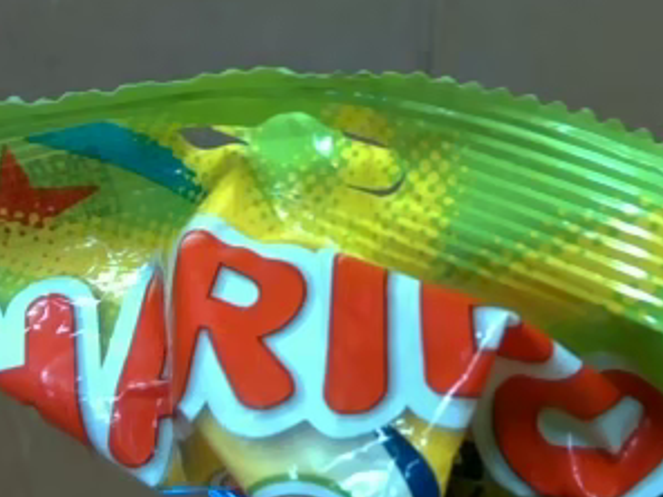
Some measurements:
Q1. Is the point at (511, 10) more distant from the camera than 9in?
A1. no

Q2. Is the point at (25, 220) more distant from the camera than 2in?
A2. yes

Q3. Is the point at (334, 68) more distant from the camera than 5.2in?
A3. yes

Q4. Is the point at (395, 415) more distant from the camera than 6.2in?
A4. no

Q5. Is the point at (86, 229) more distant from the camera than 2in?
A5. yes

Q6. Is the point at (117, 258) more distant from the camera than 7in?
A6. no

